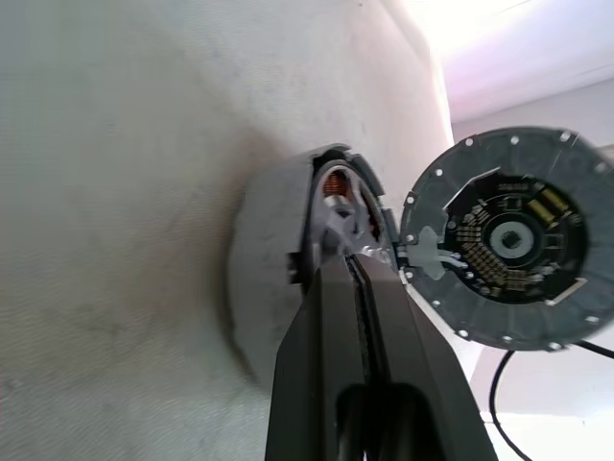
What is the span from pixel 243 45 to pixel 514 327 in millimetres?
155

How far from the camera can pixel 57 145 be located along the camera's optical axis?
0.09 meters

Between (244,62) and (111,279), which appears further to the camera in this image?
(244,62)

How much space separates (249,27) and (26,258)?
0.13m

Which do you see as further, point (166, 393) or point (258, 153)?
point (258, 153)

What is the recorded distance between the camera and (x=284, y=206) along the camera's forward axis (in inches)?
4.72

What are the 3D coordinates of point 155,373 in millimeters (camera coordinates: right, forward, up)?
(-41, 98, -37)

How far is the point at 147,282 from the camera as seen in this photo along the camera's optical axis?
10.0cm

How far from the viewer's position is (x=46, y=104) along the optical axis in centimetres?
8.4

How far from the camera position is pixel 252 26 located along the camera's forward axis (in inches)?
6.43

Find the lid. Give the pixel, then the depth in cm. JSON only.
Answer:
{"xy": [504, 240], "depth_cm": 14.3}

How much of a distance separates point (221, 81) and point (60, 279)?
92 mm

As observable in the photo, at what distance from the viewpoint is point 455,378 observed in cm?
6.0

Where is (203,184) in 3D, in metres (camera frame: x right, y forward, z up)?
(-0.035, 0.123, 0.016)

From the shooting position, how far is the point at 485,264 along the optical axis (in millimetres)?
145

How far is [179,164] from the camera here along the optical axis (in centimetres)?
11.6

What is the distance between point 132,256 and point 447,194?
0.12 meters

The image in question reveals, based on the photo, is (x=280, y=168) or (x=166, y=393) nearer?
(x=166, y=393)
